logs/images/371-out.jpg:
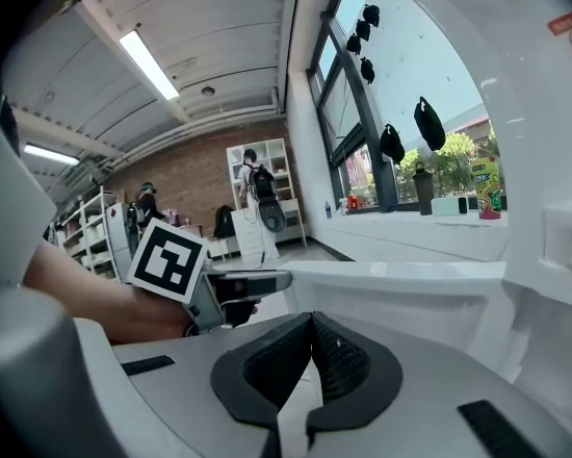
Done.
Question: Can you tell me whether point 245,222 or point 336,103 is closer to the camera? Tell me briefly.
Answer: Point 336,103 is closer to the camera.

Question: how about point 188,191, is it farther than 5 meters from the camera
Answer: No.

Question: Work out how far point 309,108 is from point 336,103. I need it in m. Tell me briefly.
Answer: About 0.63 meters apart.

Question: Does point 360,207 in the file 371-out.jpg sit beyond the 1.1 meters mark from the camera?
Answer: Yes.

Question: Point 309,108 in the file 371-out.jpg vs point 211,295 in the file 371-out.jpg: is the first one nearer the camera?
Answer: No.

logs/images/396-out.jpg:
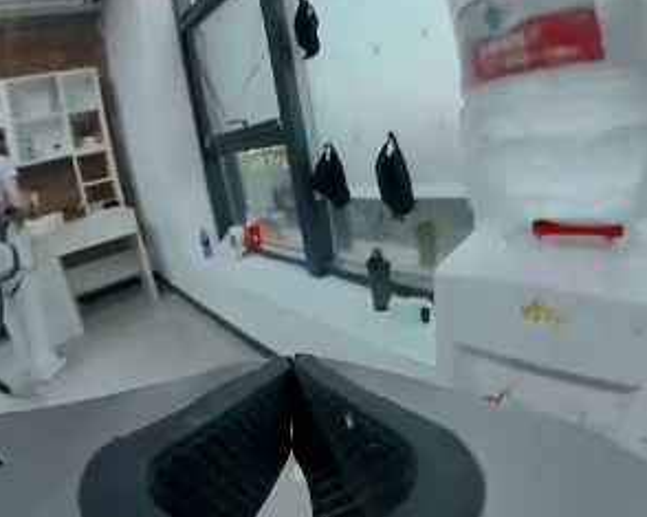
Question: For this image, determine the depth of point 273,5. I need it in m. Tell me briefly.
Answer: Maybe 1.12 meters.

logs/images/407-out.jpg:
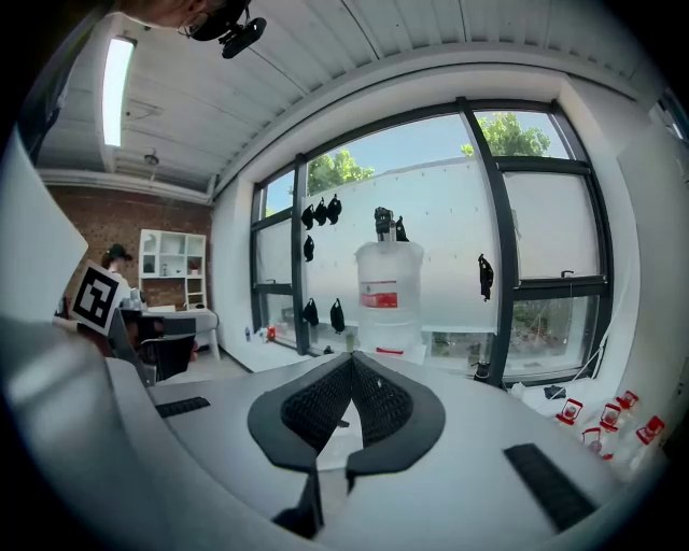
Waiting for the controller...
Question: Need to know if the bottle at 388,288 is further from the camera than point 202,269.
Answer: No.

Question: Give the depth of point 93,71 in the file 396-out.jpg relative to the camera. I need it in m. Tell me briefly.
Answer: Point 93,71 in the file 396-out.jpg sits about 1.99 meters away.

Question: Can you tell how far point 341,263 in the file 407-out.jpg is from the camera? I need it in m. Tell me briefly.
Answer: Close to 1.39 meters.

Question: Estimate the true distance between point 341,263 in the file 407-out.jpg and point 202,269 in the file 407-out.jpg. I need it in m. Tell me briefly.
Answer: Estimated: 2.38 meters.

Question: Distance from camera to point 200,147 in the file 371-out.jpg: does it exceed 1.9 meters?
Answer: Yes.

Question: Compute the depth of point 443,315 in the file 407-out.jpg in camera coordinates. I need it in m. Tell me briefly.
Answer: That's 1.01 meters.

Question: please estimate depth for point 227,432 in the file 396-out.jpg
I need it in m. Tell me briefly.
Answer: Close to 0.08 meters.

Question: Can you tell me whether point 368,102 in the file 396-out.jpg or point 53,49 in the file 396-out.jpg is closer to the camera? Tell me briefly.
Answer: That's point 368,102 in the file 396-out.jpg.

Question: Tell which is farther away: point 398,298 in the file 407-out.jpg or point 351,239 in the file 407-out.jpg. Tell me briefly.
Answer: That's point 351,239 in the file 407-out.jpg.

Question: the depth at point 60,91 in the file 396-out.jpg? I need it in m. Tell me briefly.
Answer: Approximately 1.85 meters.

